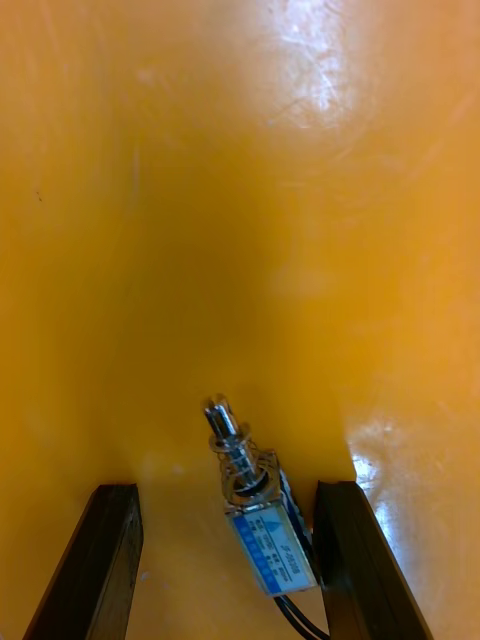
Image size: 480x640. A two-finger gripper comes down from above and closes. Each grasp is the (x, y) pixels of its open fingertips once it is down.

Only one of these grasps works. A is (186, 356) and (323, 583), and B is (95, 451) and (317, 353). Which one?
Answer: A

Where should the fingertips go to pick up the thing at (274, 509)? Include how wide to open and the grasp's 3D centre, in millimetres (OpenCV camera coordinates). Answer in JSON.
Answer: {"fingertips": [[186, 509], [331, 465]], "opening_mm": 37, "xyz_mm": [7, 43, 95]}

